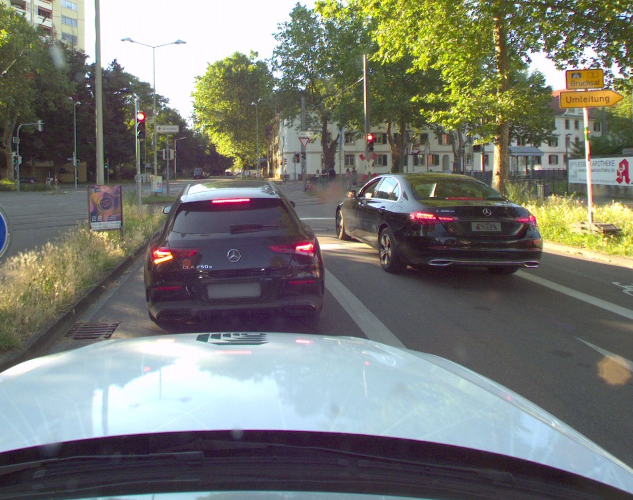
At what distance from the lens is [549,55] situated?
18819 millimetres

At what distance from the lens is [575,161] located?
83.9 feet

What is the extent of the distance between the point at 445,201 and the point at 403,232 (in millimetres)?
654

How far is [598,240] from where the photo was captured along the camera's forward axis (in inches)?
369

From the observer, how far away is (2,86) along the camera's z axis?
29868 mm

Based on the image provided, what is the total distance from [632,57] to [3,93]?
129 ft

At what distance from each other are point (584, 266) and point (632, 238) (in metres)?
2.14

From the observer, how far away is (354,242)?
29.5 feet

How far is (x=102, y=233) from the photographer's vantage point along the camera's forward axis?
7431mm

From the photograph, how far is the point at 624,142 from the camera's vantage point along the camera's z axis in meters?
27.7

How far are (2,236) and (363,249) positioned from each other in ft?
20.7

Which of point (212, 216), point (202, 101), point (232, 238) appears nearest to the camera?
point (232, 238)

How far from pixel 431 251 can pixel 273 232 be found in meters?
2.65

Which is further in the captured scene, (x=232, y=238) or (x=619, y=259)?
(x=619, y=259)

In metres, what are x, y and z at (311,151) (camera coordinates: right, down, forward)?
(-0.95, -13.04, 57.90)

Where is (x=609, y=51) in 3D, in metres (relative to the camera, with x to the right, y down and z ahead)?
(10.33, -7.18, 17.02)

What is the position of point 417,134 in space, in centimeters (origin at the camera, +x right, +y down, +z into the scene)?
(1110, -1307, 5080)

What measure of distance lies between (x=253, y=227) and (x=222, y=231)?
30cm

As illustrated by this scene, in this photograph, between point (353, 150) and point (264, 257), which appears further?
point (353, 150)

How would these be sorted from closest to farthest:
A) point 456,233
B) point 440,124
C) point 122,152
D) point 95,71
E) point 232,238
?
point 232,238 < point 456,233 < point 95,71 < point 440,124 < point 122,152

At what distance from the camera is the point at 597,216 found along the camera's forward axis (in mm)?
12163

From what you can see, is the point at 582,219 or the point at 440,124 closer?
the point at 582,219

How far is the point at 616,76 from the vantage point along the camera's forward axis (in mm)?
16880
